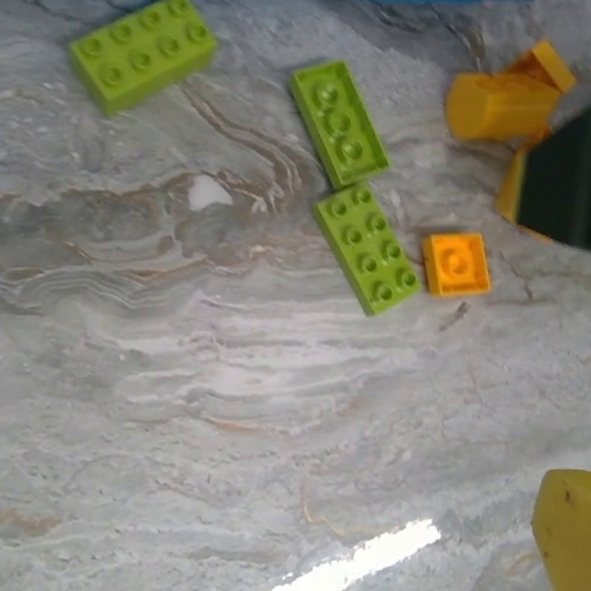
the green studs-up brick seen at column 142, row 54 camera depth: 26.3 centimetres
the small orange brick seen at column 455, row 257 lateral offset from jaws: Right by 10.9 centimetres
TCP correction for the green studs-up brick seen at column 142, row 54: Left by 5.1 centimetres, up by 5.6 centimetres
